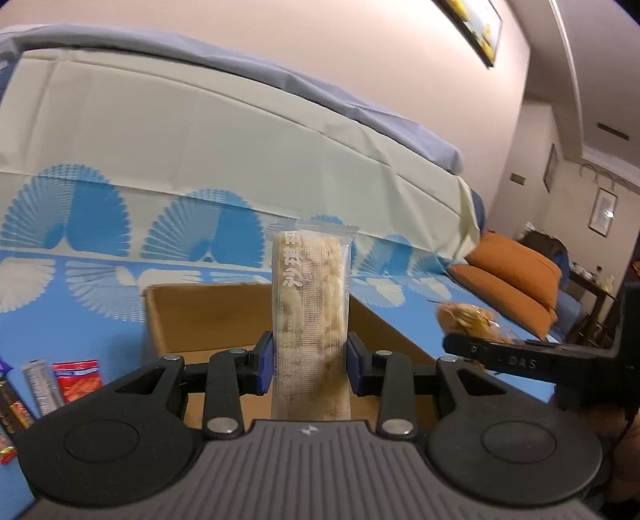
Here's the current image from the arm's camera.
Please tell me the depth of the spot at pixel column 285, row 46 as seen from the camera. Report lengths in mm.
652mm
The spot at pixel column 530, row 305 — depth, in mm?
948mm
whats closer to the camera the spot at pixel column 231, row 97 or the spot at pixel column 474, row 77
The spot at pixel column 231, row 97
Which is further into the scene, the spot at pixel column 537, row 141 or the spot at pixel column 466, row 100?
The spot at pixel column 537, row 141
So how far is the spot at pixel column 530, row 305 from the spot at pixel column 431, row 232, in mm?
517mm
I want to know how far the spot at pixel column 431, row 232 is from the camera. Report lengths in mm.
1093mm
Kindly provide the distance between the spot at pixel column 474, row 77 and the spot at pixel column 466, row 100. Report lengths in mm.
185mm
Not the pixel distance, the real one: how far is the spot at pixel column 537, row 141 from the spot at pixel column 285, row 46, in mm?
3057mm
